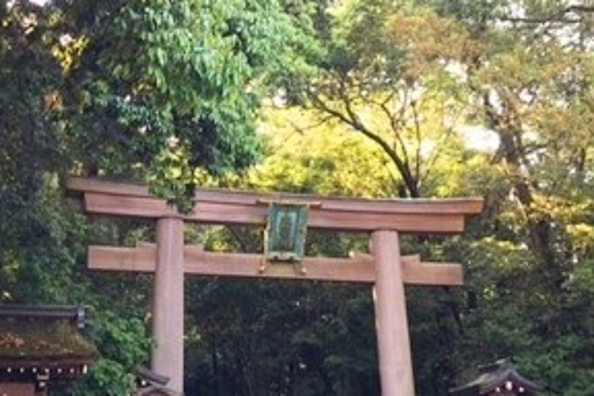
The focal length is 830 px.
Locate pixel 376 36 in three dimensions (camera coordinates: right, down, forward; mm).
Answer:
(1542, -3208, 16660)

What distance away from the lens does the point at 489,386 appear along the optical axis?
13.5 metres

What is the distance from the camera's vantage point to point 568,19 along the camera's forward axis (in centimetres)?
1623

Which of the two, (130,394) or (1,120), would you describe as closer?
(1,120)

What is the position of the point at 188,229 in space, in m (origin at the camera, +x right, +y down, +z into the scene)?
(-2.72, 0.80, 20.60)

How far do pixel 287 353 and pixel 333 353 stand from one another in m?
1.48

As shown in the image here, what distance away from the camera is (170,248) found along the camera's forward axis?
13556mm

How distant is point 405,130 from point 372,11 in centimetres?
313

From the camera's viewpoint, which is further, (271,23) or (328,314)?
(328,314)

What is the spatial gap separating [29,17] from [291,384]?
52.0 feet

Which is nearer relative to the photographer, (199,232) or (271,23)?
(271,23)

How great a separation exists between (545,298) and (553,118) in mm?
4272

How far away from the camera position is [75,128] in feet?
24.6

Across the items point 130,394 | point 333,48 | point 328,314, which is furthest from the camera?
point 328,314

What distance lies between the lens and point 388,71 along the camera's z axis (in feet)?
54.7

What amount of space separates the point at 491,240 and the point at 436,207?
321 cm

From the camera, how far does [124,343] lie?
11550 mm

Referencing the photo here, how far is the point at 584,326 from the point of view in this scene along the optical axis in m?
16.2

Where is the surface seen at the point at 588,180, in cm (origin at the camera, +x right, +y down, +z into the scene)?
(513, -32, 1549)

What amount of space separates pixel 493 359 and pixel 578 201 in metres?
3.47

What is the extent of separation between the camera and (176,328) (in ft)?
43.4

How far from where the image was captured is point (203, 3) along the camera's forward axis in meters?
5.99

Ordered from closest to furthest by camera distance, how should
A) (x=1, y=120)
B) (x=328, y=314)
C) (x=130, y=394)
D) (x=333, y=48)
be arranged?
(x=1, y=120) < (x=130, y=394) < (x=333, y=48) < (x=328, y=314)
